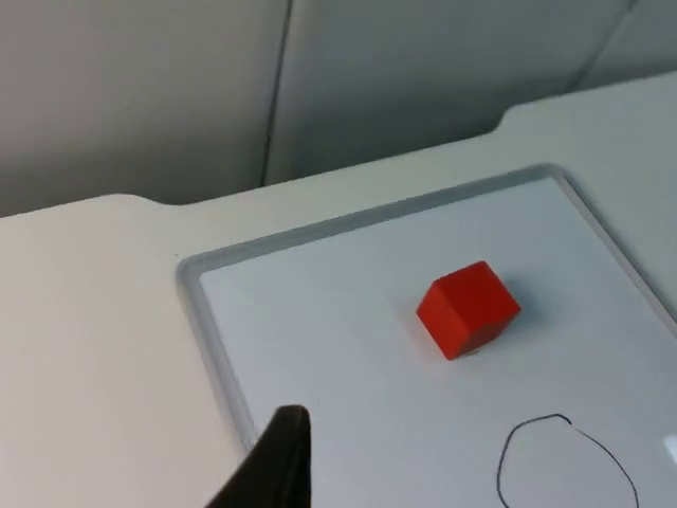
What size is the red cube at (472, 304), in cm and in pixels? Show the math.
Physical size ≈ 6.6 cm
Opposite edges: (429, 333), (501, 285)
Size in the image = √((501 − 429)² + (333 − 285)²) = 87 px
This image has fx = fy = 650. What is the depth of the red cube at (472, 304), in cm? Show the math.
Distance = focal length × physical size / size in the image = 650 × 6.6 / 87 = 49.3 cm
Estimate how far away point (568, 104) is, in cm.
73.1
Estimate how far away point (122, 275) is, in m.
0.503
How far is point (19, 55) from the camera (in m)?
0.458
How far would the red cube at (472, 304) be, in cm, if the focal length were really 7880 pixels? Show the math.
Distance = focal length × physical size / size in the image = 7880 × 6.6 / 87 = 597.8 cm
